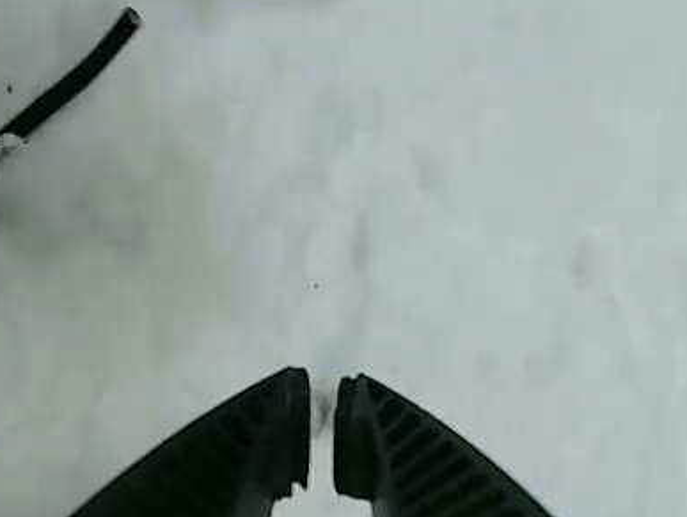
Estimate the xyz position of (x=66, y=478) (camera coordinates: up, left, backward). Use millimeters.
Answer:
(-54, 68, -195)

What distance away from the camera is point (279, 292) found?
0.199 m

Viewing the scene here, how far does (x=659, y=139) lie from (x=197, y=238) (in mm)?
117

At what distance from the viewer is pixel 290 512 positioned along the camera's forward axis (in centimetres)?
19.8

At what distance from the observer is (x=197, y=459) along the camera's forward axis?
111 mm

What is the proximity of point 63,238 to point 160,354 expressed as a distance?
0.122 ft

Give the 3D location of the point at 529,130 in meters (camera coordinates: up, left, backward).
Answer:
(0.032, -0.046, -0.202)

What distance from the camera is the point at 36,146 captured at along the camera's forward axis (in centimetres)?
19.8

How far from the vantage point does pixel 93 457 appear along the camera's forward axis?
0.196 meters

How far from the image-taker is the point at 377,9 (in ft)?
0.662

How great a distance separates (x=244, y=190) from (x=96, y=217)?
0.037m

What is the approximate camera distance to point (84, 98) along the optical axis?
199mm

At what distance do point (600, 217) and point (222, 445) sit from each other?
12.5cm

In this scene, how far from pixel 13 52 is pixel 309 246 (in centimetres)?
8.6

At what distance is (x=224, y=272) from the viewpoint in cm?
19.8

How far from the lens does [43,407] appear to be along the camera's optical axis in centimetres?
19.6

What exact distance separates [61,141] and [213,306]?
5.5 centimetres

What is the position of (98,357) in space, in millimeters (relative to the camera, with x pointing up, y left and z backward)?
(-24, 60, -197)
